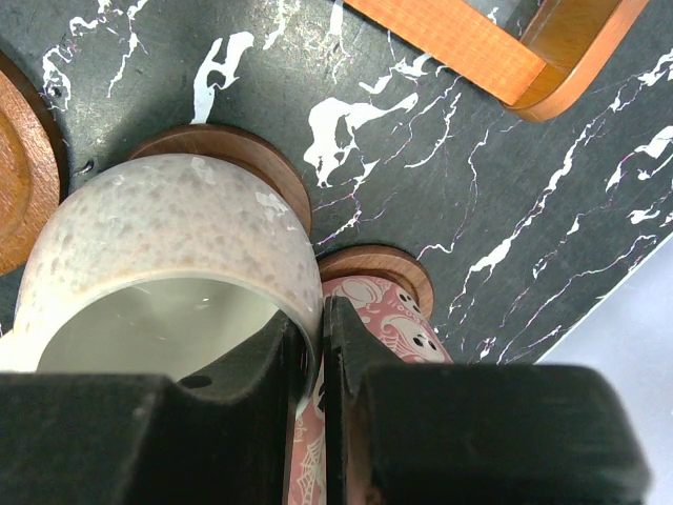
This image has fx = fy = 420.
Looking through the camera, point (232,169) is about 13.8 centimeters away.
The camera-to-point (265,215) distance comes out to 12.7 centimeters.
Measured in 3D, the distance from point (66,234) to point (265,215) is 5.3 centimeters.
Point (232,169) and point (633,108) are 20.8 centimeters apart.
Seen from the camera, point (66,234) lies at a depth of 10.8 centimeters.
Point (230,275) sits 10.1 centimeters from the camera.
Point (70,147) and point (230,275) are 10.7 centimeters apart.
